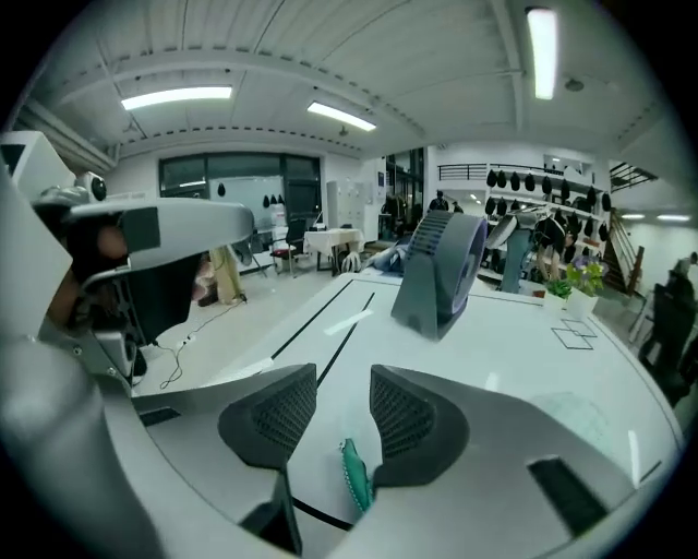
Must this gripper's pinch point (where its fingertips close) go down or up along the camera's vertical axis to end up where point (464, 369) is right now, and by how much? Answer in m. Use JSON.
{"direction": "down", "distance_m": 0.056}

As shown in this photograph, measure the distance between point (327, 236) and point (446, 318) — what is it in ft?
7.26

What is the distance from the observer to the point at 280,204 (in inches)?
115.49

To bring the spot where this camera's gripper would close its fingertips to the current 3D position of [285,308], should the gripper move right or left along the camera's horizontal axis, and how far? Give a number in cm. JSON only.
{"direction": "left", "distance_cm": 71.4}

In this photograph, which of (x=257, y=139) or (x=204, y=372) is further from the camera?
(x=257, y=139)

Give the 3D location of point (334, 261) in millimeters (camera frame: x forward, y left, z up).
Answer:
(2565, 164, 353)

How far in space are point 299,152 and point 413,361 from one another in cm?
428.9

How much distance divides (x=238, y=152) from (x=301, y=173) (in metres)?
1.48

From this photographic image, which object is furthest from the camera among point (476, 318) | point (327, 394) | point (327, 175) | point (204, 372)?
point (327, 175)

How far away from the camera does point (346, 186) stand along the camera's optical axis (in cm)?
342.4

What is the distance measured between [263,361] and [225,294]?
7.680ft

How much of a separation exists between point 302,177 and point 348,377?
4.33 meters

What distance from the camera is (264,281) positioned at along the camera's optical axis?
2699mm

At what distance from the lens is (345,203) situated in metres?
3.53

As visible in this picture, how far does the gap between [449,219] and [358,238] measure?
2.60 meters

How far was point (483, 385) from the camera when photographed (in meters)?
0.14

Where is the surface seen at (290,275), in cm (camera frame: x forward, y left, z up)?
(285.1, 96.0, 14.9)

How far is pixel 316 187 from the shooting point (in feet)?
12.25

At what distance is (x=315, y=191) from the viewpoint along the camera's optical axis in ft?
12.35

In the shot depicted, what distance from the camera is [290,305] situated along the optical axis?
78.76 inches

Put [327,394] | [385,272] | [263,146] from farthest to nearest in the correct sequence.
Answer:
[263,146] → [385,272] → [327,394]

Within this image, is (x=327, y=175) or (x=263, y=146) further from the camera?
(x=327, y=175)

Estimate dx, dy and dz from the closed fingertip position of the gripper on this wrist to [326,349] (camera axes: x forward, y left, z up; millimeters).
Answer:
(121, 19, -42)

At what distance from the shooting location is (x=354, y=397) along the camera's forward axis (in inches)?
6.16

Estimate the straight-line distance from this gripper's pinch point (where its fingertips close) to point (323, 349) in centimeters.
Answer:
13.0

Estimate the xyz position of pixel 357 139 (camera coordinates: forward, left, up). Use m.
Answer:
(2.959, -0.276, 3.201)
